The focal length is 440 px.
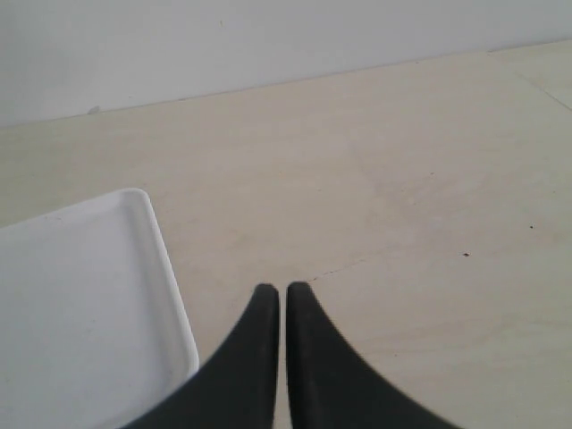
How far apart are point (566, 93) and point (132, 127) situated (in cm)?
56.2

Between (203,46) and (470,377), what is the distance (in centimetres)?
51.8

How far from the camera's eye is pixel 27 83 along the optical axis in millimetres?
607

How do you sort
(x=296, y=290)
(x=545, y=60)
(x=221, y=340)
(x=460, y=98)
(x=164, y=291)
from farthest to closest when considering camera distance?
1. (x=545, y=60)
2. (x=460, y=98)
3. (x=164, y=291)
4. (x=221, y=340)
5. (x=296, y=290)

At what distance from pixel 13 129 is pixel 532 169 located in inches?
26.48

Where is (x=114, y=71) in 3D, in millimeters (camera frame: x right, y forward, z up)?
(-235, 613, 171)

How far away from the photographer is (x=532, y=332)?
0.288 m

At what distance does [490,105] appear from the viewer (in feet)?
1.791

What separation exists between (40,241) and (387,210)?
0.333 m

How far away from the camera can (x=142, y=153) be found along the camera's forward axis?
1.792 feet

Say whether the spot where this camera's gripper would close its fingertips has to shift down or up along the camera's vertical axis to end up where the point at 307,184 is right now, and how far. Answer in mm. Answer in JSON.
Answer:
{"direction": "up", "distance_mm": 43}

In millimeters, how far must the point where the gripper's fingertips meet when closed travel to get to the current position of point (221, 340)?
206

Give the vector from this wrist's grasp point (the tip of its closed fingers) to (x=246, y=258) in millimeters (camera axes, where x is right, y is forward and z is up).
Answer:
(-32, 253, -22)

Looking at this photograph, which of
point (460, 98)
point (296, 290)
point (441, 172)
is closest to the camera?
point (296, 290)

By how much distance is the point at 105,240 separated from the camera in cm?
42.1

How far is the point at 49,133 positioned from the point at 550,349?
63.1cm

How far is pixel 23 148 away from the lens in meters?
0.592

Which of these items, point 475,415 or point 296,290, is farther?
point 475,415

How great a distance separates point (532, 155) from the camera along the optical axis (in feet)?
1.471

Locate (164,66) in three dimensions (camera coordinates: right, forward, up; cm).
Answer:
(-16.8, 62.0, 18.1)

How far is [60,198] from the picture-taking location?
481 mm

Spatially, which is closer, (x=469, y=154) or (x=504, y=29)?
(x=469, y=154)

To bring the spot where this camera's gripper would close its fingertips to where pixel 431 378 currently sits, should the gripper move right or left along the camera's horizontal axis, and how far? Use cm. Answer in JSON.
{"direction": "right", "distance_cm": 9.0}

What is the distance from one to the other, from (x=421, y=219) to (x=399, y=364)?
0.147 m

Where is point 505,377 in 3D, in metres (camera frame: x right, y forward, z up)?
(0.132, 0.266, -0.109)

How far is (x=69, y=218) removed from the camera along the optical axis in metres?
0.452

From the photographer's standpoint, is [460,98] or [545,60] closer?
[460,98]
